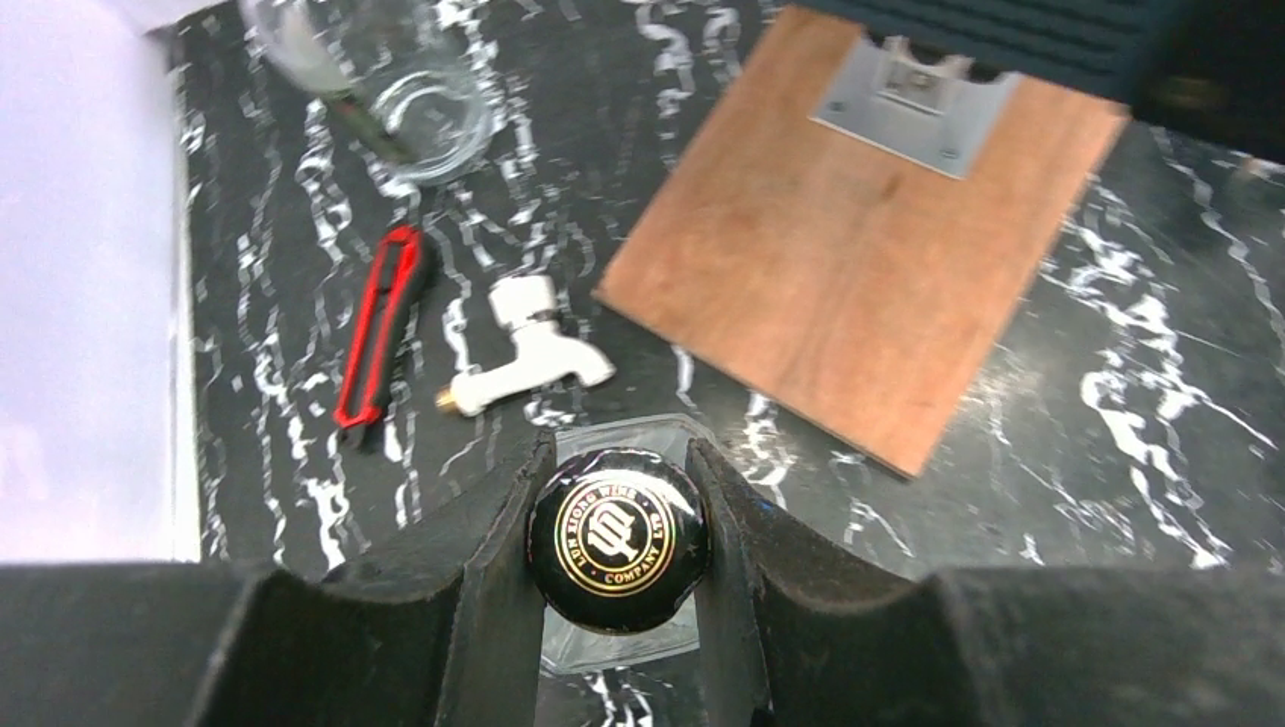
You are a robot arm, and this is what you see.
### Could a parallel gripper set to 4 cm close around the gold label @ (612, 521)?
yep

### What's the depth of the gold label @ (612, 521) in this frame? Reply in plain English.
The gold label @ (612, 521) has a depth from the camera of 113 mm.

